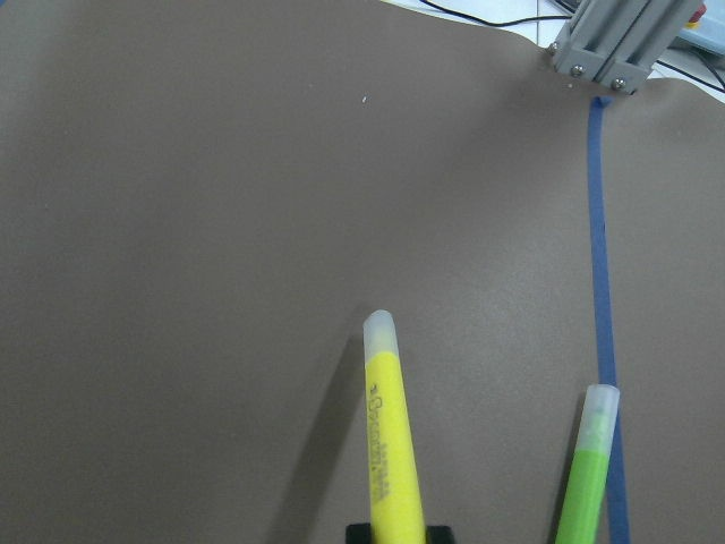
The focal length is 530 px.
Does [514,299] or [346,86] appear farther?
[346,86]

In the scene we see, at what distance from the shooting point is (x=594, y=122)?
1.235 ft

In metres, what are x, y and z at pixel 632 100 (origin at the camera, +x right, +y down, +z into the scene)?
(0.203, -0.131, 0.395)

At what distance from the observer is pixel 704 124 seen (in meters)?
0.402

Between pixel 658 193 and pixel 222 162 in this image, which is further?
pixel 658 193

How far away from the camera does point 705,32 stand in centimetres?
61.3

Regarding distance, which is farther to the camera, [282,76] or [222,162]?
[282,76]

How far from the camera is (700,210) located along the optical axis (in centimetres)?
35.6

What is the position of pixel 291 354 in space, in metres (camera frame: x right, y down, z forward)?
(-0.034, 0.038, 0.249)

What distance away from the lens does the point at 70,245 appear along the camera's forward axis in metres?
0.253

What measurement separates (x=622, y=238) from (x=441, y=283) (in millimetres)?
130

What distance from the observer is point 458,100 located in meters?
0.361

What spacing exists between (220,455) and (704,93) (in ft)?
1.460

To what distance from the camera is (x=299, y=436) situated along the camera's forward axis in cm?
23.1

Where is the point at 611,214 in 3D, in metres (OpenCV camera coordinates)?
(0.159, -0.038, 0.337)

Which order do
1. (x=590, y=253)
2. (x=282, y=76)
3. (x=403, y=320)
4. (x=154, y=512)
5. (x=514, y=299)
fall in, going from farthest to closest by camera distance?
(x=282, y=76) > (x=590, y=253) > (x=514, y=299) > (x=403, y=320) > (x=154, y=512)

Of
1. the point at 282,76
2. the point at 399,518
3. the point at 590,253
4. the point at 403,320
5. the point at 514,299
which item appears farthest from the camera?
the point at 282,76

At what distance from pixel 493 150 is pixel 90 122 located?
0.242 metres

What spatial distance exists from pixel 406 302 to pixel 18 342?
17.9cm

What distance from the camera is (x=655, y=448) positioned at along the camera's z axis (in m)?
0.263

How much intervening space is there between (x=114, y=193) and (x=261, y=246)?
8.0 cm

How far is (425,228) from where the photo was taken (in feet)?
0.991

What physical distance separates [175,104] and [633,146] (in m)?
0.310
